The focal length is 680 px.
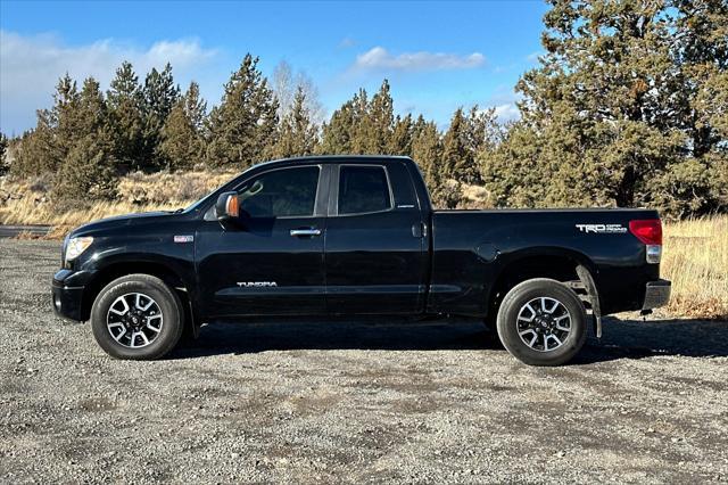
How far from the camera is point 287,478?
3.82 m

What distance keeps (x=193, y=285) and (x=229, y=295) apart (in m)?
0.35

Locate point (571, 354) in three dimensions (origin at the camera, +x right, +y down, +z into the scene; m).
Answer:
(1.95, 1.05, 6.41)

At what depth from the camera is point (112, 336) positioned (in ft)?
21.1

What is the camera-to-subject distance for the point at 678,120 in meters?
26.6

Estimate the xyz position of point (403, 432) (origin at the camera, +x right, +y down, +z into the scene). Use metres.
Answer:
(0.26, 1.27, 4.58)

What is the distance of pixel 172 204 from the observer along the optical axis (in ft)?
103

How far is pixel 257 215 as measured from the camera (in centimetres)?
653

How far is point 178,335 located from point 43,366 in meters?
1.21

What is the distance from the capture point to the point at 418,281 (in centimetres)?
646

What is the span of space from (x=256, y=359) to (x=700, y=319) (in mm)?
6106

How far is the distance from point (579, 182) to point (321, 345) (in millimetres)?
20872

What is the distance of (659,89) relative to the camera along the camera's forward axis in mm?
26031

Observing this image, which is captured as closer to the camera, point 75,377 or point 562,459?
point 562,459

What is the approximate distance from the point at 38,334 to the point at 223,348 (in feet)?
7.30

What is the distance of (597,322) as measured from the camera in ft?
21.3

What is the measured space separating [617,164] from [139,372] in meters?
23.1

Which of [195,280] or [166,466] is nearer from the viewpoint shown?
[166,466]

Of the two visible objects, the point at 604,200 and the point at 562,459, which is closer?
the point at 562,459

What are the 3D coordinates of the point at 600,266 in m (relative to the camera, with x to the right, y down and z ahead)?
(2.24, 0.23, 6.46)

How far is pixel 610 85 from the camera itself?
26047mm

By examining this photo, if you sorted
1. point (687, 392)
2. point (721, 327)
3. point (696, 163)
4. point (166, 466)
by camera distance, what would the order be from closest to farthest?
point (166, 466) → point (687, 392) → point (721, 327) → point (696, 163)

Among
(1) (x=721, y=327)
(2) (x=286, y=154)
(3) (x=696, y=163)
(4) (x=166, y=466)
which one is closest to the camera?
(4) (x=166, y=466)
